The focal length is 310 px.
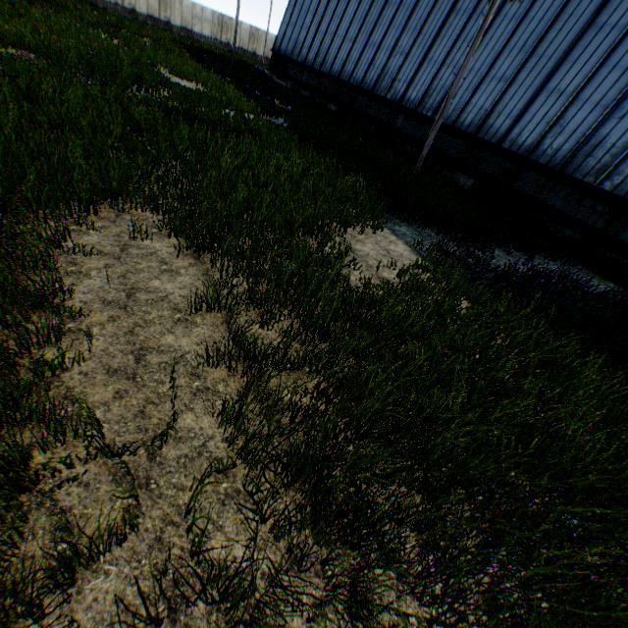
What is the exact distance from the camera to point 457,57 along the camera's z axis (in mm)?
15727

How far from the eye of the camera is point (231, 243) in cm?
482

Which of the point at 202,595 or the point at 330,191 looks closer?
the point at 202,595

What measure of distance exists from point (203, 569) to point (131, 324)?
7.88 feet

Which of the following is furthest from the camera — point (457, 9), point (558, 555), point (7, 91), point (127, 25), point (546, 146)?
point (127, 25)

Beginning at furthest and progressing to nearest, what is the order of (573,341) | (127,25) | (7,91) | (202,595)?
(127,25) > (7,91) > (573,341) > (202,595)

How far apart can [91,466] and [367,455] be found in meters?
2.11

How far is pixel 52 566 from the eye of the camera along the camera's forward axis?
1705mm

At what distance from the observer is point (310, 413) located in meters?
2.91

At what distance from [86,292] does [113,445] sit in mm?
1949

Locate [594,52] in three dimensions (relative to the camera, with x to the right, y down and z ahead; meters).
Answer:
(10.36, -9.67, 11.61)

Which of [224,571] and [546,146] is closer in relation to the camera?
[224,571]

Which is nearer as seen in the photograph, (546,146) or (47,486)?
(47,486)

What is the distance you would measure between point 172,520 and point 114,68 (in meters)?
16.6

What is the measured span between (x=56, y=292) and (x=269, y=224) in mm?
3324

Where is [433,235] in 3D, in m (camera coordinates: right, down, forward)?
(3.31, -2.16, 8.71)

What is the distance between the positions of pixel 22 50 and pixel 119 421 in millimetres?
15218

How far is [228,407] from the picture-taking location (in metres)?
2.78

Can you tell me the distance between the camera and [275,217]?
576 centimetres

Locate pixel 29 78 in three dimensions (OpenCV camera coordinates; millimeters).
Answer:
(-6732, -5569, 7441)

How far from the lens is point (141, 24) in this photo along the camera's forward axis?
34.7 meters

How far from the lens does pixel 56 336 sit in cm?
277

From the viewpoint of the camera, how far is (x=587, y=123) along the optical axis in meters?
11.6
